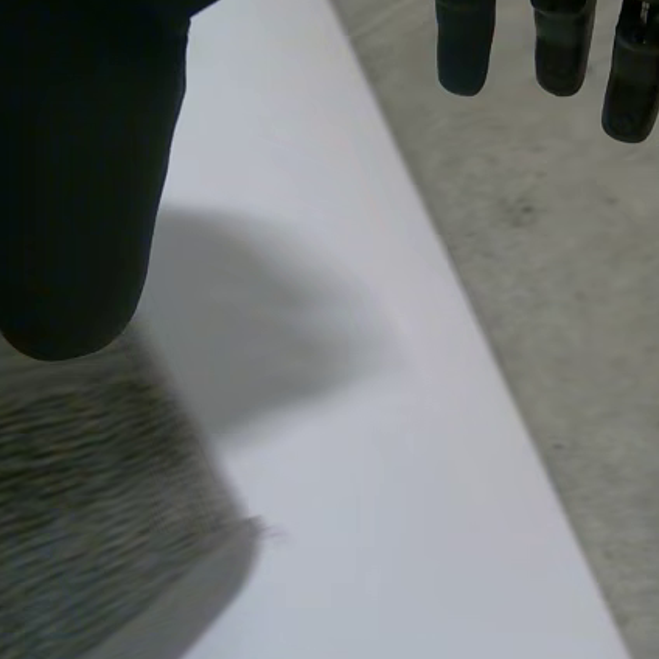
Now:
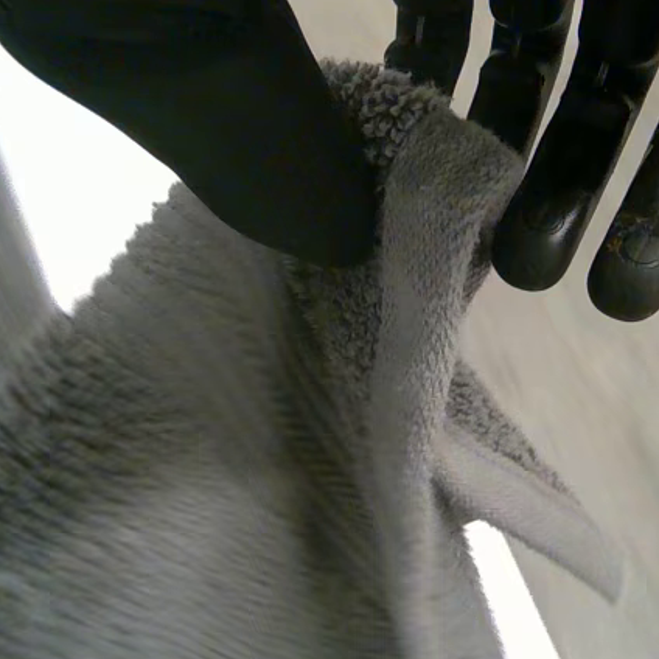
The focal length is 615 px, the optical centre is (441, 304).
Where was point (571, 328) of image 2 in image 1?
[596, 138]
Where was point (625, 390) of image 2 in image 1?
out of view
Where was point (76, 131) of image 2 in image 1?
out of view
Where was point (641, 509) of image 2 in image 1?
out of view
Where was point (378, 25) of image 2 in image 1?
out of view
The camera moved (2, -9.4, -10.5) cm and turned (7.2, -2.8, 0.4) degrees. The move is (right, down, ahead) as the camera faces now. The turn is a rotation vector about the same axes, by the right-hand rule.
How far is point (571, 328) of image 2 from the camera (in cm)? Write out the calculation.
In image 1: (596, 138)
Lens distortion: small
Without the rotation = (596, 138) rotated by (-7.2, 2.8, -0.4) degrees = (623, 216)
Disparity in y = 216 - 328 = -112 px
Pixels from centre = 216 - 304 = -88 px
Depth = (focal length * move down - pixels from centre * move ahead) / disparity = (615 * (-9.4) - (-88) * (-10.5)) / (-112) = (-5781 - 924) / (-112) = -6705 / (-112) = 59.9 cm
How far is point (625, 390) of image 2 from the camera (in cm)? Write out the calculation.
In image 1: out of view, so can't triangulate
Estimated depth ≈ 57.1 cm
